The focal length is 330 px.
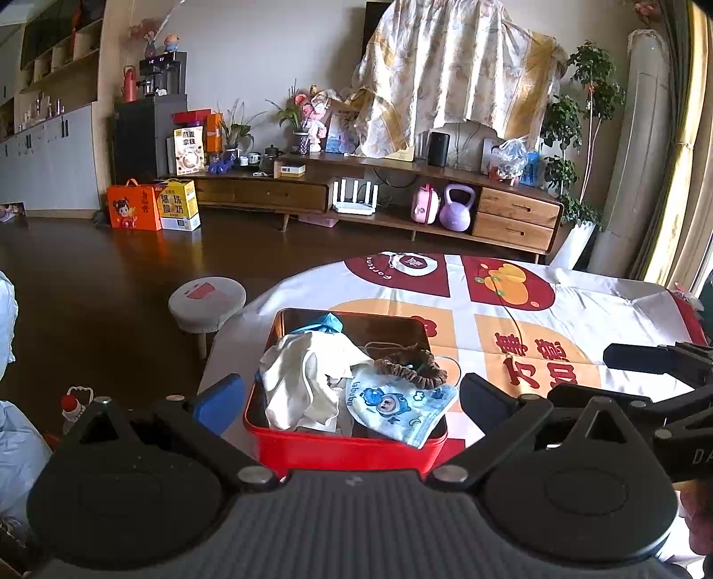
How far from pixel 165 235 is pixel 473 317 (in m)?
1.982

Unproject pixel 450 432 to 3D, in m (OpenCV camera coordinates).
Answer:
(0.107, 0.150, 0.336)

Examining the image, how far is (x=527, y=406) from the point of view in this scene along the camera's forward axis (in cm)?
8.5

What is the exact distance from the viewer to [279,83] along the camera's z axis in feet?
5.818

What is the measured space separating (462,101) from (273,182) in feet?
3.877

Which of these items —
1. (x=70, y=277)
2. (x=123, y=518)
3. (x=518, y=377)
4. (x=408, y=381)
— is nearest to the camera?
(x=123, y=518)

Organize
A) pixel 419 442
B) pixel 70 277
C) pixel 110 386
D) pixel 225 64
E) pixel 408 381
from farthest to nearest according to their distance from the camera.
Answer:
pixel 225 64 → pixel 70 277 → pixel 110 386 → pixel 408 381 → pixel 419 442

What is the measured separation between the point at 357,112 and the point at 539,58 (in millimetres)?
1191

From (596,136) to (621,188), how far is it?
1.137 feet

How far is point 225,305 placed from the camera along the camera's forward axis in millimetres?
1015

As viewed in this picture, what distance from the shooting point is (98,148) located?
5.917 feet

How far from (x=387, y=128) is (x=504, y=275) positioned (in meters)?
1.431

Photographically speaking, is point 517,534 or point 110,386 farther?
point 110,386

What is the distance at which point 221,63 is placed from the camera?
5.656 feet

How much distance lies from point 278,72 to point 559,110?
170.5 cm

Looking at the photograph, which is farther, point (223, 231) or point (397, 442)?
point (223, 231)

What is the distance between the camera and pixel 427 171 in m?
1.710

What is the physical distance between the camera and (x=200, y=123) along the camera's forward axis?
6.052 ft

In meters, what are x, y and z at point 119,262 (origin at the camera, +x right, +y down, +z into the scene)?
(-1.347, -0.198, 1.570)

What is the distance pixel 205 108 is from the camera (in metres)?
1.909

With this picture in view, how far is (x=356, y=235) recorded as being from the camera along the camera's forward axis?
1993 millimetres

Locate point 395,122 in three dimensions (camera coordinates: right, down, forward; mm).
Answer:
(242, -1007, 1729)

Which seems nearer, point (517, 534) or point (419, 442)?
point (517, 534)
